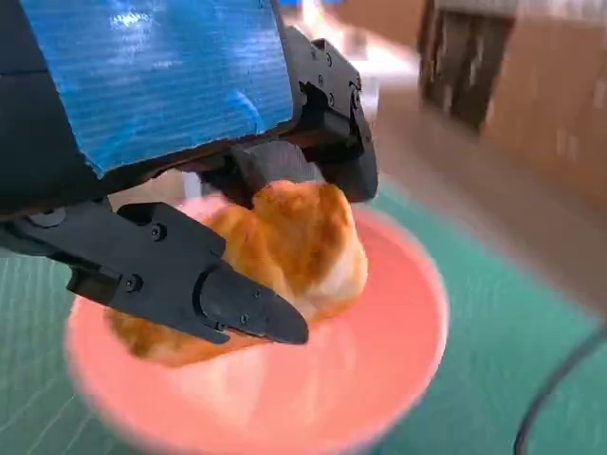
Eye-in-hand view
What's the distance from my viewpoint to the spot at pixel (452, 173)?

7.3 feet

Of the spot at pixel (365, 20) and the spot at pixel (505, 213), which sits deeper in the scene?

the spot at pixel (365, 20)

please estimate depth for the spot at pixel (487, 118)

8.4 feet

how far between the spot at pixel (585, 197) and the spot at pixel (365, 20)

7.4 feet

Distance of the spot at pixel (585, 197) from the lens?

6.4 feet

